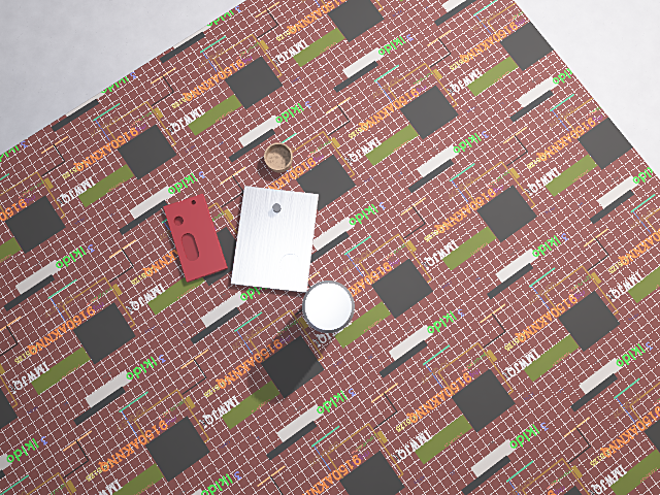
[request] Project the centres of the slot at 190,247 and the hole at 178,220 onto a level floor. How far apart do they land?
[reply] 4.4 centimeters
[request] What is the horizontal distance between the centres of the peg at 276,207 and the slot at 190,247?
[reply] 14.1 centimeters
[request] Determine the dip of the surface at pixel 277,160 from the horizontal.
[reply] 0 degrees
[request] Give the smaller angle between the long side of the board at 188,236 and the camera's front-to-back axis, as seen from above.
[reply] 23 degrees
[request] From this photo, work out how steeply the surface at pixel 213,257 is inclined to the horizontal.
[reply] 0 degrees
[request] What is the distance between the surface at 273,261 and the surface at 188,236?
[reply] 13.4 centimeters
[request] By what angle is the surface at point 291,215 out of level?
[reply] 0 degrees
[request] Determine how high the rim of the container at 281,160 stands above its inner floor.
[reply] 1.4 centimeters
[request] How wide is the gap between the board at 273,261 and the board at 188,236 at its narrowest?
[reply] 0.9 centimeters
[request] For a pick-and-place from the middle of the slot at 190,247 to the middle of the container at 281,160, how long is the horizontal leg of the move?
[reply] 18.8 centimeters
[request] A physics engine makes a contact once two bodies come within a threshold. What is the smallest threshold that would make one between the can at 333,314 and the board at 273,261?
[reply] 0.7 centimeters
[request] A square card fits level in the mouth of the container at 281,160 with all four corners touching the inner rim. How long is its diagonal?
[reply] 3.8 centimeters
